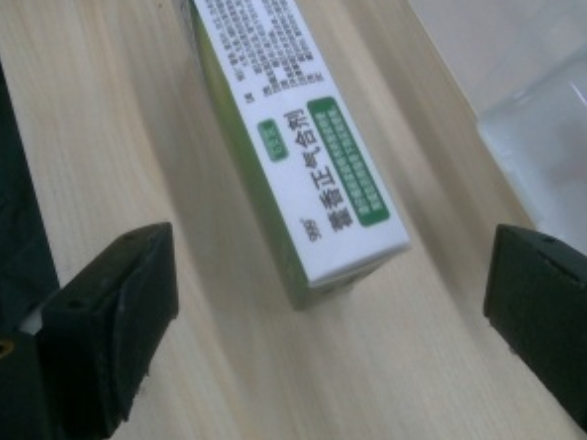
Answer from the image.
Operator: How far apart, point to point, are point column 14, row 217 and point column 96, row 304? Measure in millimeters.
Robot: roughly 245 mm
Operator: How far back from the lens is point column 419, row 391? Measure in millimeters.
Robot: roughly 182 mm
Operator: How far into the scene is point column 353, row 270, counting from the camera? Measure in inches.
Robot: roughly 4.0 in
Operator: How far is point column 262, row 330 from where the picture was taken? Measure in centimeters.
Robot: roughly 18.3 cm
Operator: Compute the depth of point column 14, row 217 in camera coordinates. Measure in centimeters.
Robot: roughly 26.4 cm
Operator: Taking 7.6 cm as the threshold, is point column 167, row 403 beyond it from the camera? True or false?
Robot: true
